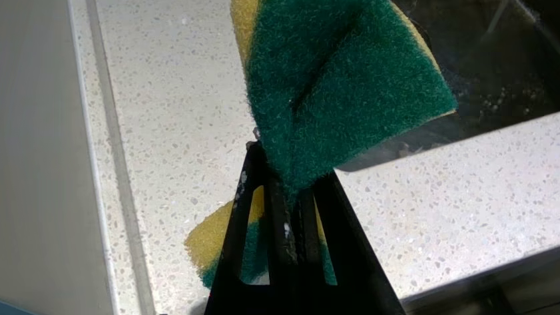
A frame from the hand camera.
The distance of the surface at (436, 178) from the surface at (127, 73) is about 0.280 m.
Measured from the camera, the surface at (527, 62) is 0.713 m away.
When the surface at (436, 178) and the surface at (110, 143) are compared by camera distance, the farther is the surface at (436, 178).
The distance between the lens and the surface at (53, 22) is 0.300 m.
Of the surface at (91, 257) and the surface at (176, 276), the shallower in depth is the surface at (91, 257).
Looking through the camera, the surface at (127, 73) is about 0.383 m away.
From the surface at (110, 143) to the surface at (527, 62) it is 0.669 m.
